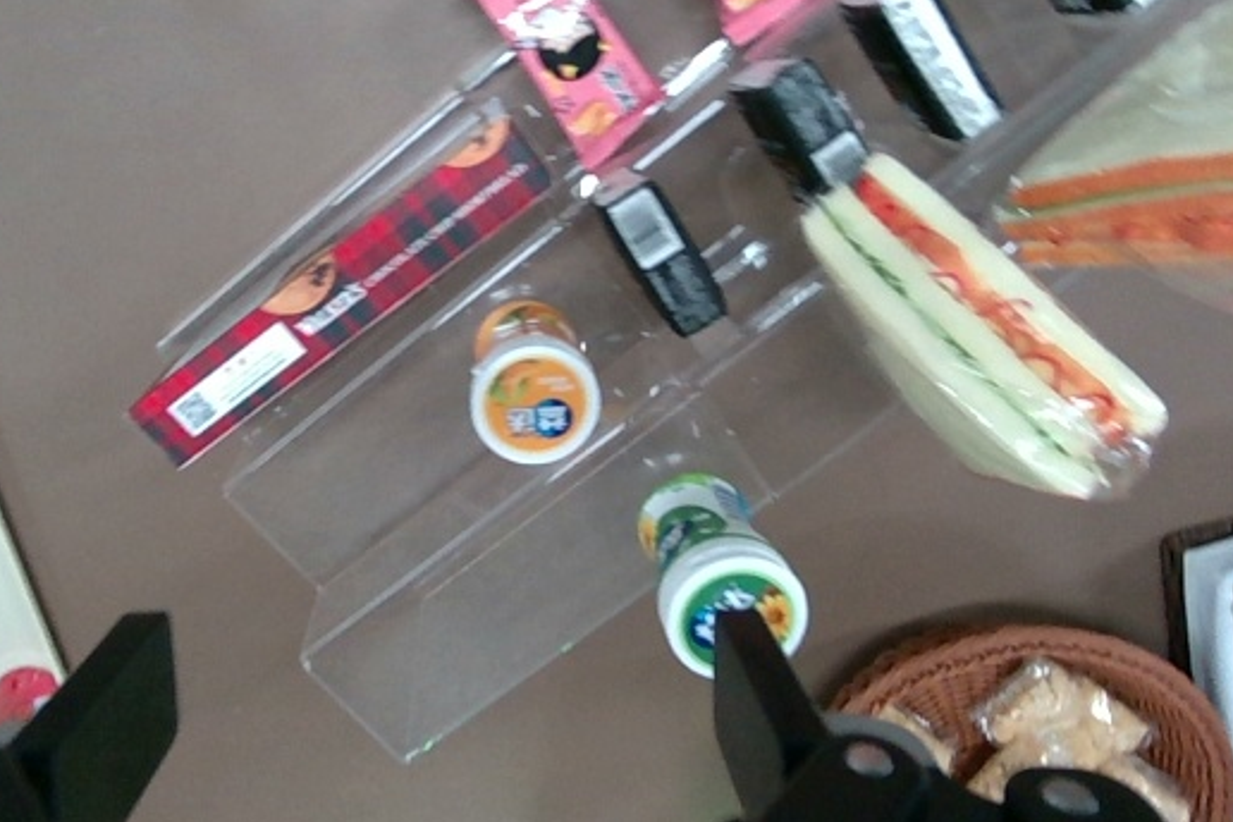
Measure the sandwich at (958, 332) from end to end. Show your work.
Real size ≈ 15.5 cm
Edges: (815, 197), (1121, 486)
Apparent size = √((1121 − 815)² + (486 − 197)²) = 421 px
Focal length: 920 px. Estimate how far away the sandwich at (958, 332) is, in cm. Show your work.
Distance = focal length × real size ÷ apparent size = 920 × 15.5 ÷ 421 = 33.9 cm
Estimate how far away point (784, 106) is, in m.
0.39
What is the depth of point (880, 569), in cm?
61.1
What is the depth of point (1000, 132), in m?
0.39
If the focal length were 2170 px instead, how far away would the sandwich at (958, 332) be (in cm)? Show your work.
Distance = focal length × real size ÷ apparent size = 2170 × 15.5 ÷ 421 = 79.9 cm
